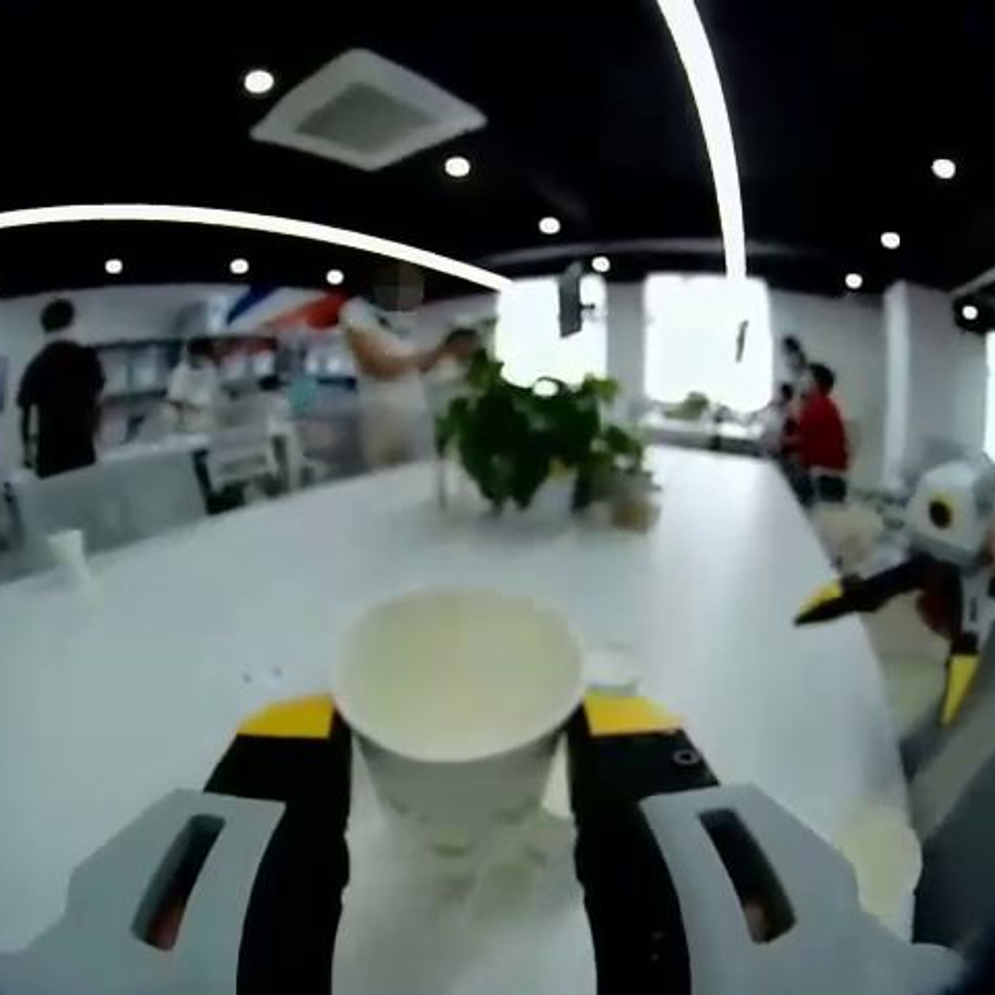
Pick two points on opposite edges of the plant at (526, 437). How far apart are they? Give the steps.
Real span ~ 40.0 cm
Opposite edges: (438, 418), (638, 463)
Apparent span = sqrt((638 - 438)**2 + (463 - 418)**2) = 205 px
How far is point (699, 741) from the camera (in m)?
0.294
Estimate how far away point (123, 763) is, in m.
0.260
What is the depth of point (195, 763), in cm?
28.3
